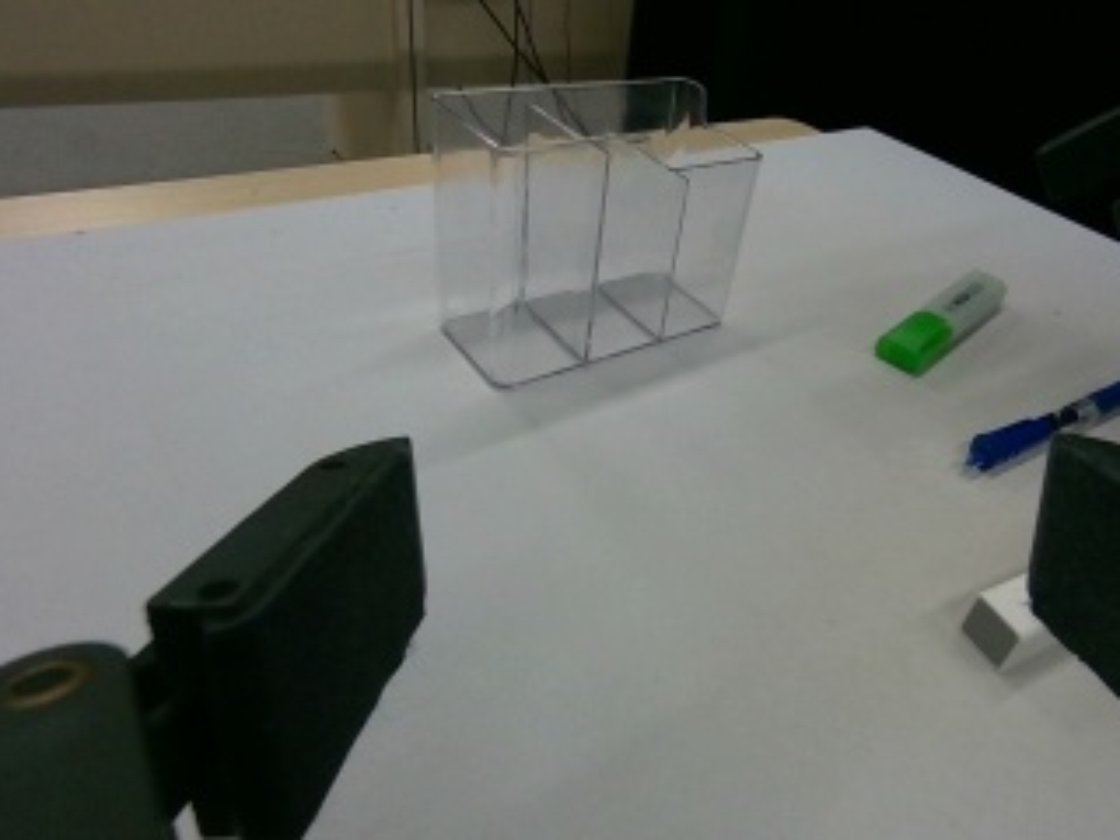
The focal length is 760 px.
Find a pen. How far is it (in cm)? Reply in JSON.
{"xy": [999, 446], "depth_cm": 32.0}
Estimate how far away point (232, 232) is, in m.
0.382
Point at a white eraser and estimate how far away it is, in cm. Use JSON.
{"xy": [1006, 631], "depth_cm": 23.1}
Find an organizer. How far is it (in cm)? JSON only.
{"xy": [593, 180], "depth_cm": 27.7}
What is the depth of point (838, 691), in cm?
22.6
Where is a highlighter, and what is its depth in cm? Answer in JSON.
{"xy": [911, 344], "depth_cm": 37.0}
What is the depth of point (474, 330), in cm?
31.2
